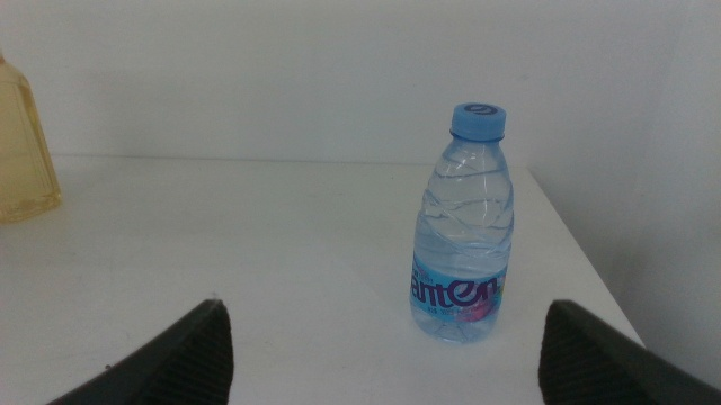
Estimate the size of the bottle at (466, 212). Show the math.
True size ≈ 16.8 cm
Edges: (450, 341), (480, 104)
Size in pixels = √((480 − 450)² + (341 − 104)²) = 239 px
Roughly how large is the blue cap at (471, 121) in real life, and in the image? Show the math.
True size ≈ 3.1 cm
Edges: (452, 119), (504, 125)
Size in pixels = √((504 − 452)² + (125 − 119)²) = 52 px
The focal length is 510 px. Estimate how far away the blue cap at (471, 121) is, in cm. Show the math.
Depth = focal length × true size / size in pixels = 510 × 3.1 / 52 = 30.4 cm
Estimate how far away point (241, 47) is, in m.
0.593
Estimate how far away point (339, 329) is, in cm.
38.2
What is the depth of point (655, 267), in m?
0.623
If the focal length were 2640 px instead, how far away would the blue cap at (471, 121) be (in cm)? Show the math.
Depth = focal length × true size / size in pixels = 2640 × 3.1 / 52 = 157.4 cm
